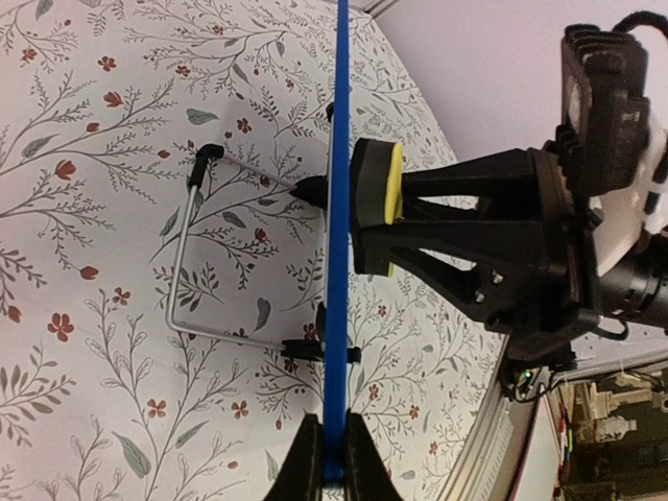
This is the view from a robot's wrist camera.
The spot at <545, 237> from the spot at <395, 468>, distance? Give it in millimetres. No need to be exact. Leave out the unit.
302

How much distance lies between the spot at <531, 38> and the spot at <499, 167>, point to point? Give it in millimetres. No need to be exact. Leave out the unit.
630

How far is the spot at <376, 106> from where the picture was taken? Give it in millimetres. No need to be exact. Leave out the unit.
514

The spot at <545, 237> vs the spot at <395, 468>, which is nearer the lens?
spot at <545, 237>

